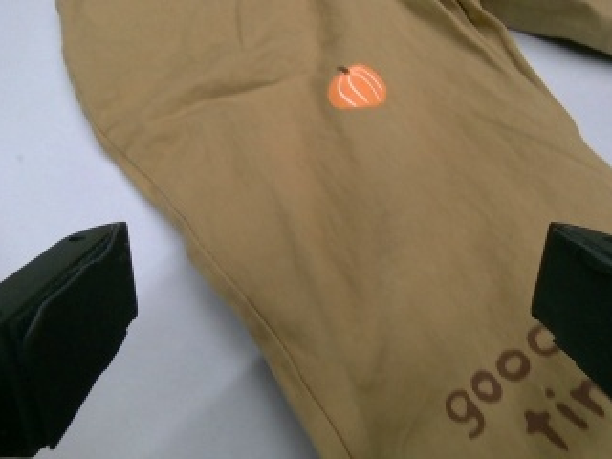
[request] Tell me how far into the scene the point at (417, 136) sits, measured from the camera. Give it in meters.
[reply] 0.179m
[request] How far does the camera sit from the point at (207, 215) in meters?
[reply] 0.162m
[request] does the camera sit more than 0.3m from the point at (39, 182)
Return a boolean.
[reply] false
[request] How far off is the point at (532, 197) from the point at (417, 136) in meters?
[reply] 0.052m
[request] Which of the point at (54, 121) and the point at (266, 385) is at the front, depth-wise?
[reply] the point at (266, 385)
[request] What's the distance from my viewpoint to the point at (532, 197) in meters?
[reply] 0.162m
[request] Depth to the point at (425, 92), please. Give it in meters.
[reply] 0.191m
